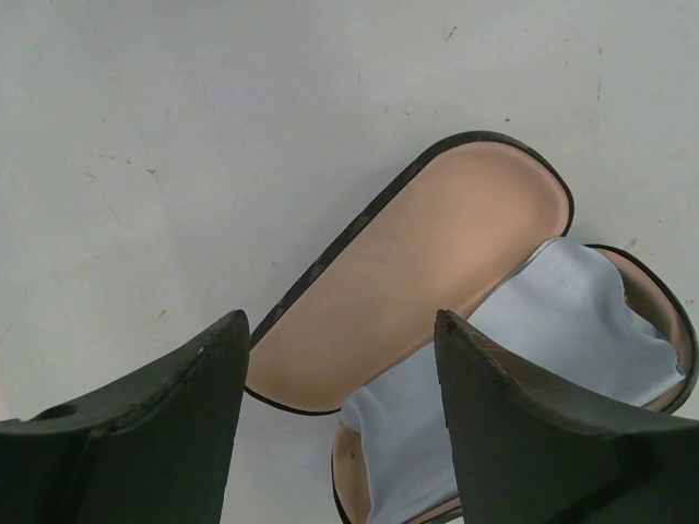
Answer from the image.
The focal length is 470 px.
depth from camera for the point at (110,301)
Depth: 31.9 cm.
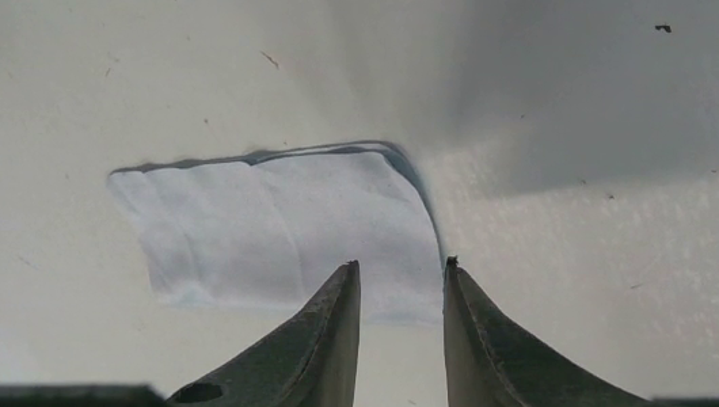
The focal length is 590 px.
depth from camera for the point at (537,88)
Depth: 13.6 cm.
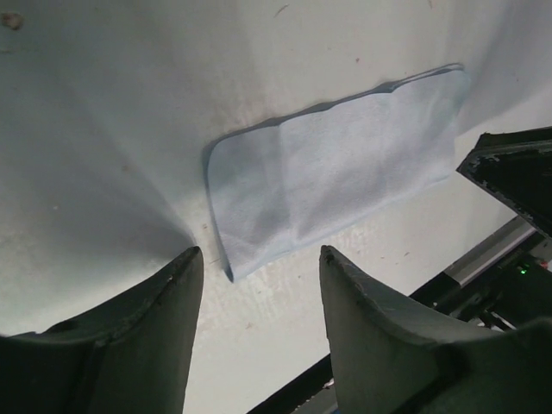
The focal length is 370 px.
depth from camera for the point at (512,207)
Depth: 17.0 cm.
